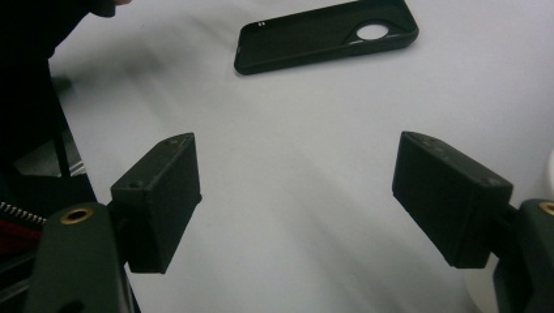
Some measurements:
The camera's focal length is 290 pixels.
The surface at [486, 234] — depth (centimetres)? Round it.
That's 7 centimetres.
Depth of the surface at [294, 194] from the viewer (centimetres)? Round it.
Approximately 18 centimetres.
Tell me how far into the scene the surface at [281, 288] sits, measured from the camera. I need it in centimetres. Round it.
15 centimetres.
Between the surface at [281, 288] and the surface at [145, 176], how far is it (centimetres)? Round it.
I get 11 centimetres.
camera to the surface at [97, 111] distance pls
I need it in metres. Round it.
Roughly 0.29 metres from the viewpoint.
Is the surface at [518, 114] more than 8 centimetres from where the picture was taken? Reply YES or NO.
YES
